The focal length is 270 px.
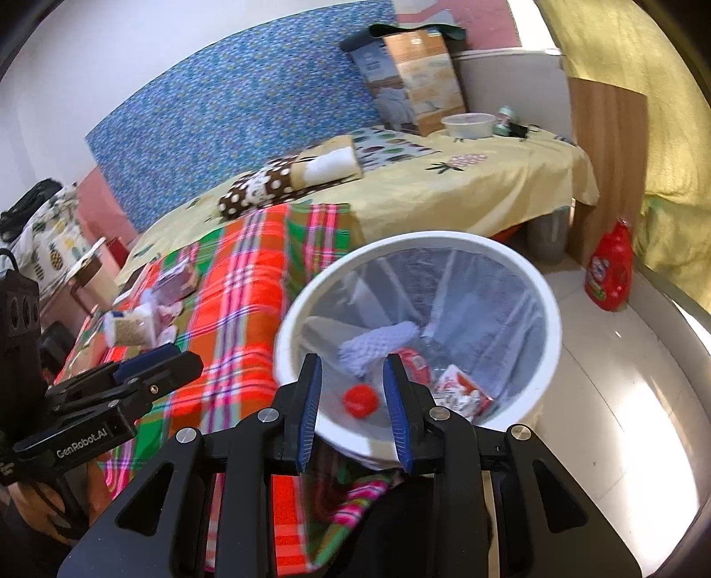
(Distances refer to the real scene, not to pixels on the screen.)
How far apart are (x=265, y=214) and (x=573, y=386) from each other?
2.868ft

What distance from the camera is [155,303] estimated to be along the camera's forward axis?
33.8 cm

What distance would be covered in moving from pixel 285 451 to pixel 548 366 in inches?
6.62

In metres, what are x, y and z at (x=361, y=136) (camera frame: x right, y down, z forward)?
(0.067, -0.785, 1.194)

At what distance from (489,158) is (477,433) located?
783 mm

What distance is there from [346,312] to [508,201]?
56.4cm

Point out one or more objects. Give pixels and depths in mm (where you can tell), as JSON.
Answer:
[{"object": "white trash bin", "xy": [551, 311], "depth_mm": 170}, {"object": "red cap", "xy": [361, 400], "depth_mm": 234}, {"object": "red detergent bottle", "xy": [611, 271]}, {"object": "wooden panel", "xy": [609, 169]}, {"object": "red-and-white wrapper", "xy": [462, 394], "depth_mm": 270}]

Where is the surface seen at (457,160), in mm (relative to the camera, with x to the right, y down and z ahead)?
(310, -382, 666)

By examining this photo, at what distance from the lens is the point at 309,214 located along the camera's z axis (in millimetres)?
571

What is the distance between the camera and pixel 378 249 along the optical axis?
30.8cm

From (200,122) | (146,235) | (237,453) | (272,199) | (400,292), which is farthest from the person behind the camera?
(146,235)

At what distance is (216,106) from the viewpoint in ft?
3.49

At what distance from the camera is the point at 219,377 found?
22.6 cm

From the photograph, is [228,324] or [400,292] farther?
[400,292]

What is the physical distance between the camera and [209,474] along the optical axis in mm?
62

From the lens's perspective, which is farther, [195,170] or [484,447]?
[195,170]

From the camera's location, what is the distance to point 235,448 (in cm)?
6.2

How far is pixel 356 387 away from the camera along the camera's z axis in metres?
0.25
